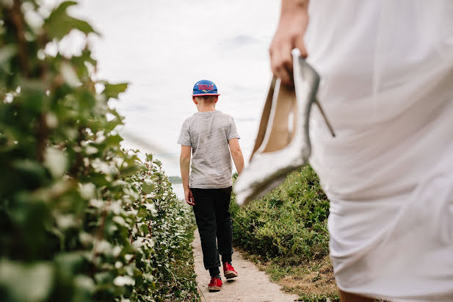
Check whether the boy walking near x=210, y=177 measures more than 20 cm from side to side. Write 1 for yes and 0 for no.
1
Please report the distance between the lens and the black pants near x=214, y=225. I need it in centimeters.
The black pants near x=214, y=225 sits about 386.9 cm away.
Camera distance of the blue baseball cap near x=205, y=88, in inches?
Close to 155.9 in.
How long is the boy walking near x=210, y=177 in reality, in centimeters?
Maybe 138.3 cm.
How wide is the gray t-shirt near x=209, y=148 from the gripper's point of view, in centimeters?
Just about 40.2 cm.
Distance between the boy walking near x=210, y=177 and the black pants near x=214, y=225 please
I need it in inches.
Close to 12.6 in.
